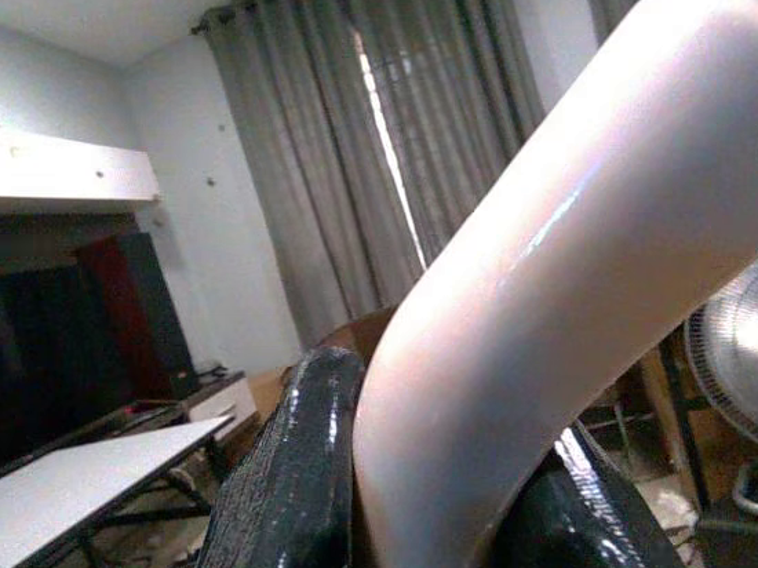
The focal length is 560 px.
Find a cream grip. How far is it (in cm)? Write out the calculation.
Pixel: (478, 390)
Opposite edges: (460, 230), (631, 362)
Apparent size = √((631 - 460)² + (362 - 230)²) = 216 px
Actual size ≈ 2.4 cm
Depth = focal length × actual size / apparent size = 560 × 2.4 / 216 = 6.2 cm
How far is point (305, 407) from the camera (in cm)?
6.7
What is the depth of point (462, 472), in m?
0.06
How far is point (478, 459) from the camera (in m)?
0.06
